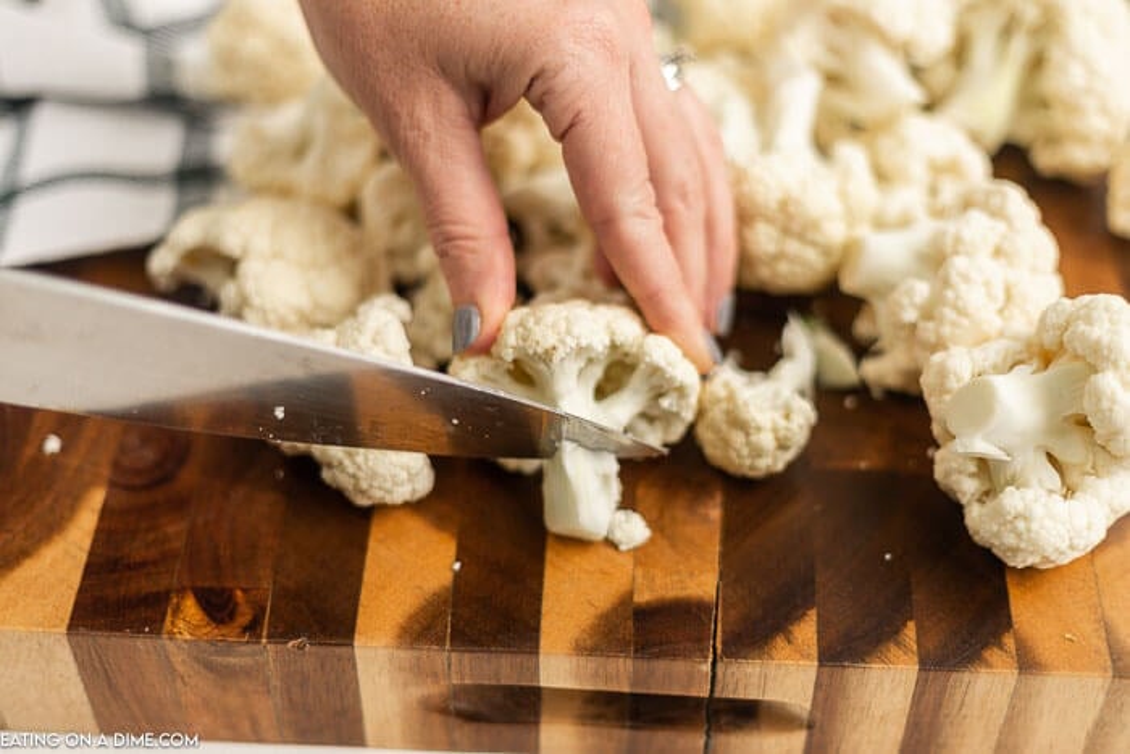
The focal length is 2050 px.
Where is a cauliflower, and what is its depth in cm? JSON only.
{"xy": [594, 391], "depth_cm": 51.4}
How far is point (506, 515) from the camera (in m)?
0.512
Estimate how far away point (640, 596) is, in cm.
49.6
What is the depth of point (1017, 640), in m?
0.486
